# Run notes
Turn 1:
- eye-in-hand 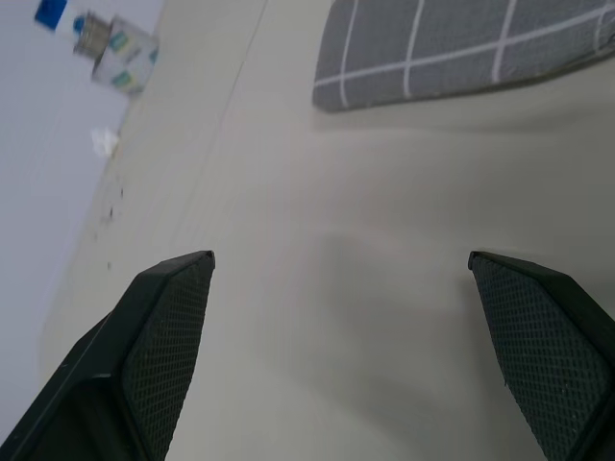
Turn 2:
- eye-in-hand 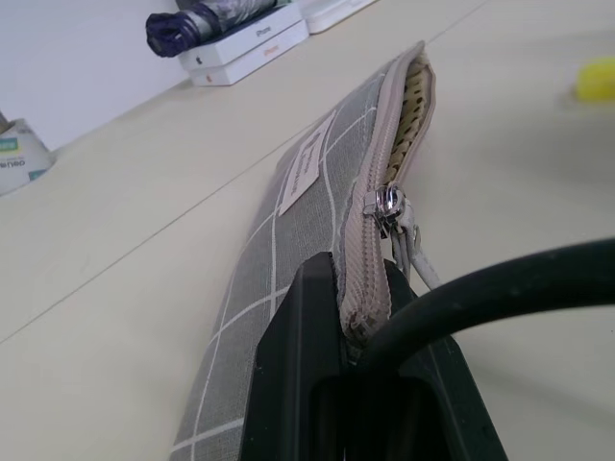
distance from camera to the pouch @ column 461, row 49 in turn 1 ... 12 cm.
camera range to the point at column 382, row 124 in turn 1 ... 16 cm.
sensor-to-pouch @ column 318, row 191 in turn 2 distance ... 14 cm.
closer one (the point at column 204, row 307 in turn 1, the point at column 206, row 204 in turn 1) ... The point at column 204, row 307 in turn 1.
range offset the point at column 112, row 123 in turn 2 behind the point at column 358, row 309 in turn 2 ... 48 cm.
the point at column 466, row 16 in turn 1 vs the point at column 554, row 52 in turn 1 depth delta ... 2 cm.
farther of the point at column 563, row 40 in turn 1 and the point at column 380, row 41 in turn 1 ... The point at column 380, row 41 in turn 1.
